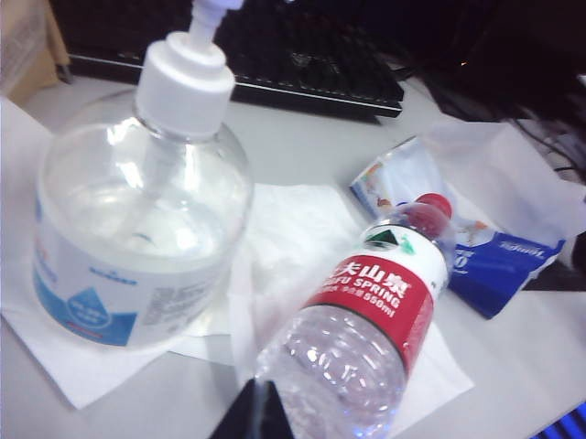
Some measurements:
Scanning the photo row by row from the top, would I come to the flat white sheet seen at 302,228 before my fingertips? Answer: Yes
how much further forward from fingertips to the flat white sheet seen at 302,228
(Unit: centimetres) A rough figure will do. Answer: 20 centimetres
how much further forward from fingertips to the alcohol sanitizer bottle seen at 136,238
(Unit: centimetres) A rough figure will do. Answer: 6 centimetres
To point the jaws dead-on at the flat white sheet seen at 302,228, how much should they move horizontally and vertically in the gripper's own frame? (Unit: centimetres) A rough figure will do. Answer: 1 centimetre to the right, 8 centimetres down
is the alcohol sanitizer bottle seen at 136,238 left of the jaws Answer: Yes
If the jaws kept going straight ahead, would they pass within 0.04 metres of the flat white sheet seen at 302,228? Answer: No
